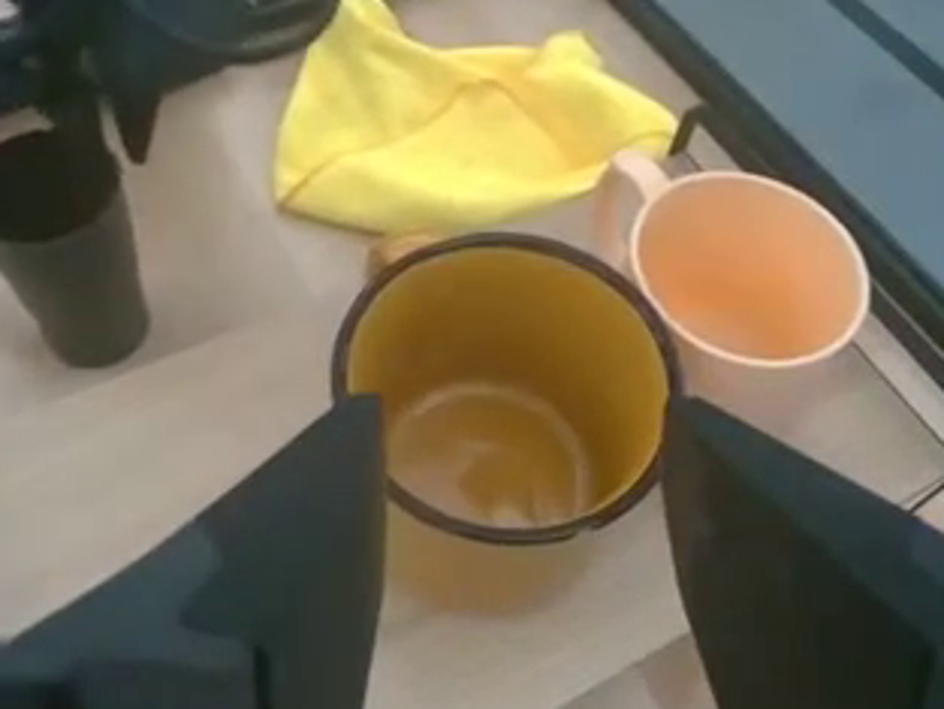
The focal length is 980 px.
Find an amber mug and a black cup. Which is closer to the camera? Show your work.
Amber mug: pixel (502, 420), depth: about 40.3 cm
Black cup: pixel (61, 239), depth: about 47.5 cm
Depths: 40.3 < 47.5
Closer: amber mug
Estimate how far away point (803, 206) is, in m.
0.366
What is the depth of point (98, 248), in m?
0.496
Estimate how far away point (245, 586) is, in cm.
6.4
